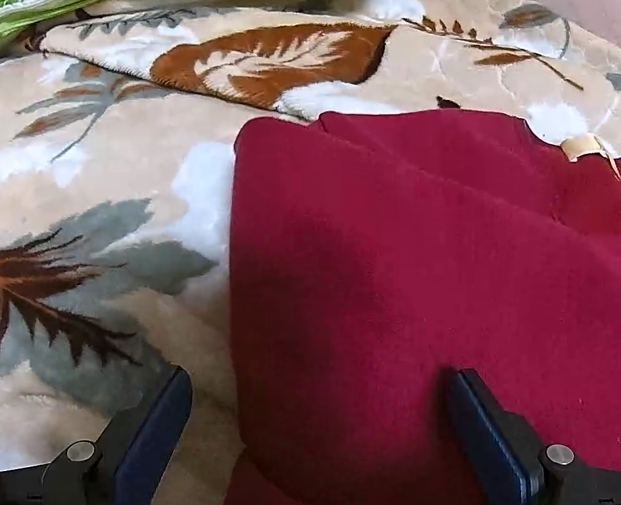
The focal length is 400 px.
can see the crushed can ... False.
depth to the tan label (m) ... 0.181
leaf-print blanket position in the image ... (36, 241)
point (181, 413) camera distance (m) ... 0.099
